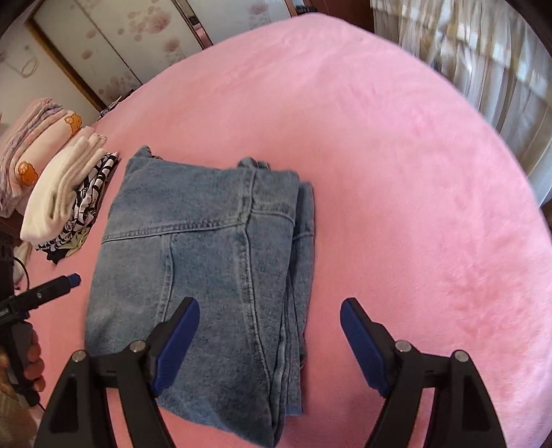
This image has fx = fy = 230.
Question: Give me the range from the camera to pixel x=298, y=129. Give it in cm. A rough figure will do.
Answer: 26 centimeters

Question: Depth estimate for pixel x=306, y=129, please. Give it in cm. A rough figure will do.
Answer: 26 centimeters

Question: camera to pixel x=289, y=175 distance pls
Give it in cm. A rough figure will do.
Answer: 19 centimeters

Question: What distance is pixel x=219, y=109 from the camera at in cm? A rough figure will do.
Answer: 37 centimeters

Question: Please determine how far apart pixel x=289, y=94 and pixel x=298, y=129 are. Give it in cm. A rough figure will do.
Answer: 10 centimeters

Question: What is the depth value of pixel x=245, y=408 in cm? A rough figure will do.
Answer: 11 centimeters

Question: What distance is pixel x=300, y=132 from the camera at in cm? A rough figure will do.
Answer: 26 centimeters

